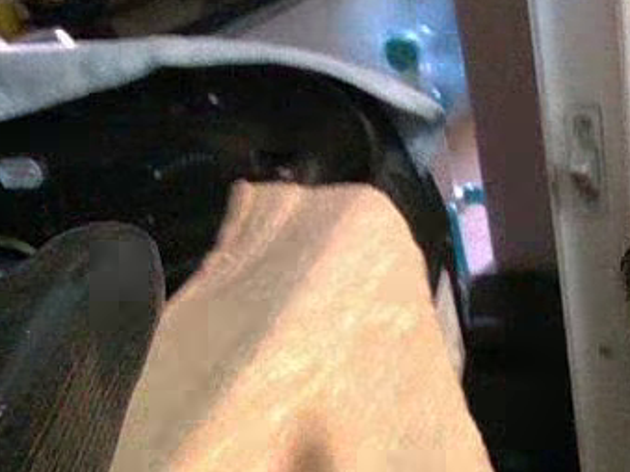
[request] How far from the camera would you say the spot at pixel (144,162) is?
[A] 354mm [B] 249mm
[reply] [A] 354mm
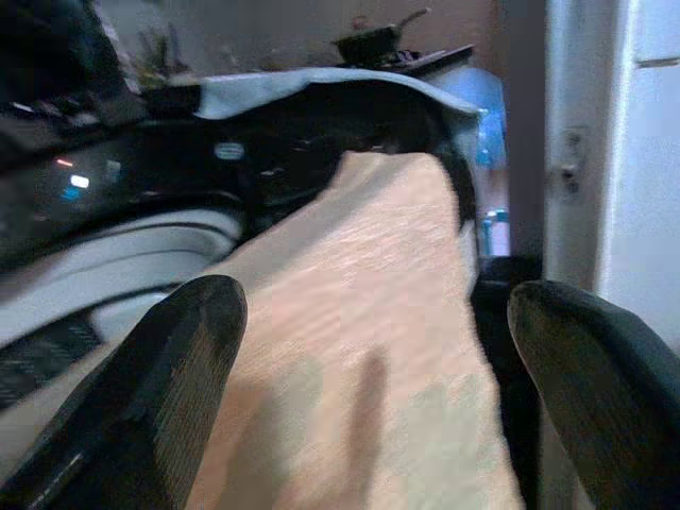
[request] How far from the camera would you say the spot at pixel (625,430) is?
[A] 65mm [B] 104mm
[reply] [A] 65mm
